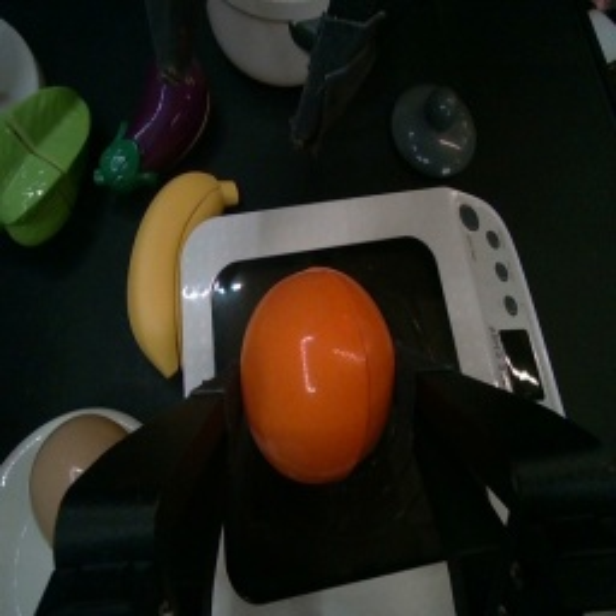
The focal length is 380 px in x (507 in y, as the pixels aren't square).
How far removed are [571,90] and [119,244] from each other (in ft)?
0.946

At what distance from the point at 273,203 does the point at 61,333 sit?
120 millimetres

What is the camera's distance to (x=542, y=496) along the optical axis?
71 mm

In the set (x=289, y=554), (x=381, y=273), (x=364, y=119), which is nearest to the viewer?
(x=289, y=554)

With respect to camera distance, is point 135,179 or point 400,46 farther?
point 400,46

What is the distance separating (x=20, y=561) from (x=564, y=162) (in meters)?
0.325

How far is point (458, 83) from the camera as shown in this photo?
0.788 ft

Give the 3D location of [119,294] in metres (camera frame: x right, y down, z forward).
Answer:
(-0.098, -0.006, 0.194)

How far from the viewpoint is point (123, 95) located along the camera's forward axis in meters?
0.224

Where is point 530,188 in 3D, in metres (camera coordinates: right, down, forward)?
(0.133, -0.055, 0.224)

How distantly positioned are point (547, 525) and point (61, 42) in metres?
0.299

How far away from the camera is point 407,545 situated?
142 mm

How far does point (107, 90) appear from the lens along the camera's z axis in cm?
22.4

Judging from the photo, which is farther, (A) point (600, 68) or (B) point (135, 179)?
(A) point (600, 68)

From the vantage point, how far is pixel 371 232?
174 mm

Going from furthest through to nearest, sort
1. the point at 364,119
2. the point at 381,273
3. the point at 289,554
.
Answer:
the point at 364,119, the point at 381,273, the point at 289,554

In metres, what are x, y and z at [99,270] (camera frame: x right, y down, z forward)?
(-0.110, -0.016, 0.197)

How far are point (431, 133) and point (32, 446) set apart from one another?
232 mm

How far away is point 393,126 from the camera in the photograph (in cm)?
21.9

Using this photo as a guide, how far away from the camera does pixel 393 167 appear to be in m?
0.222

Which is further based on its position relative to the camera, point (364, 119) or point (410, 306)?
point (364, 119)

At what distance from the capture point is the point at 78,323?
189 millimetres

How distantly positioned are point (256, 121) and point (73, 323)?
130 millimetres
